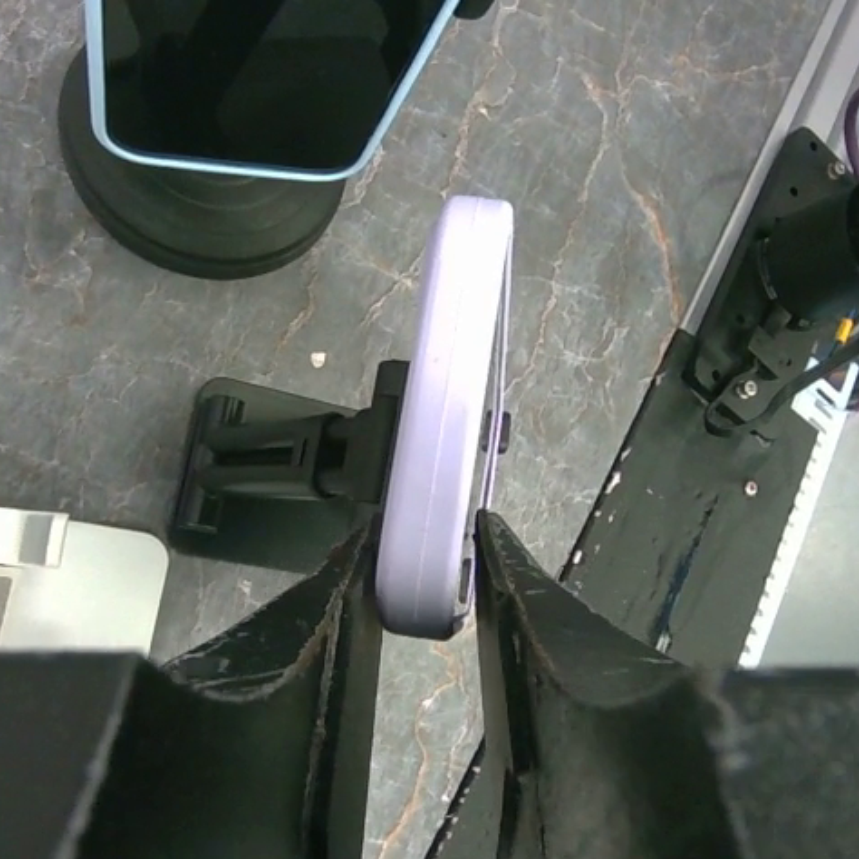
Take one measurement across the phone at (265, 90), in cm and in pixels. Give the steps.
Physical size ≈ 7.6 cm
Opposite edges: (89, 90), (406, 90)
Apparent size = 406 - 89 = 317 px
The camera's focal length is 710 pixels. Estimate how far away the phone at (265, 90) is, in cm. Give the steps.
Distance from the camera = focal length · physical size / apparent size = 710 · 7.6 / 317 = 17.0 cm
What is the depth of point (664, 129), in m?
0.400
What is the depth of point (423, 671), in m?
0.303
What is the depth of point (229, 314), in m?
0.289
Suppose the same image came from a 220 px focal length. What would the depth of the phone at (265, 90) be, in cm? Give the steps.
Distance from the camera = focal length · physical size / apparent size = 220 · 7.6 / 317 = 5.3 cm
